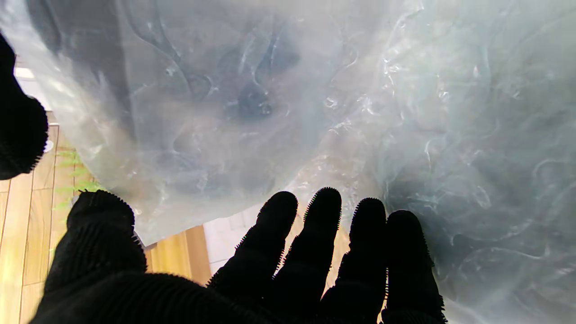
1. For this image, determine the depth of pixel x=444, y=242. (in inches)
That's 4.1 in.
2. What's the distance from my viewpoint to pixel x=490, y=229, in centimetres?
That's 9.1 cm.
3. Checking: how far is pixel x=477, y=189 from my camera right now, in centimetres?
It's about 9.4 cm away.
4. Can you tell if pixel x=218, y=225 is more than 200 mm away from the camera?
yes
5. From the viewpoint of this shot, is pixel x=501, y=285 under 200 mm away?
yes
